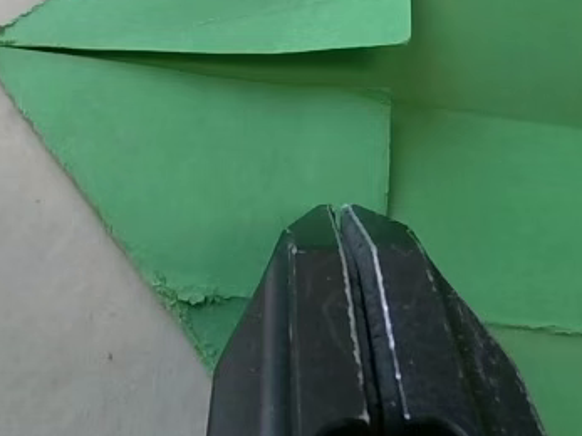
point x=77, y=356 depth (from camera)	9 centimeters.
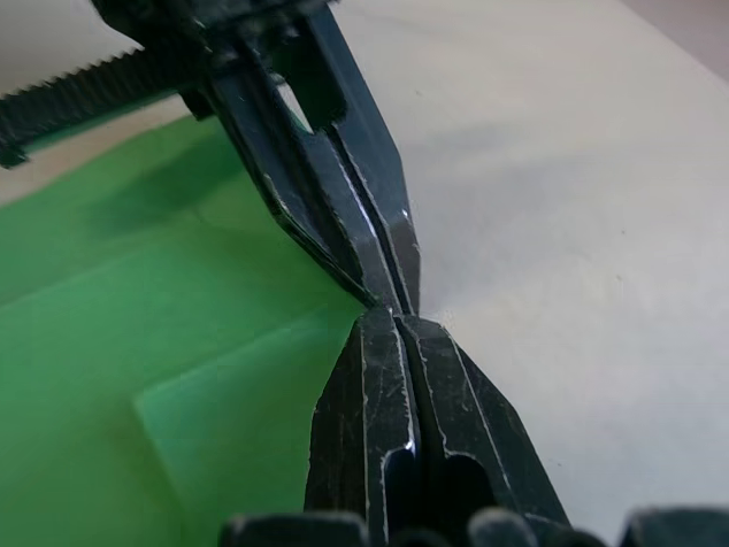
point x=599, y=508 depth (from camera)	10 centimeters.
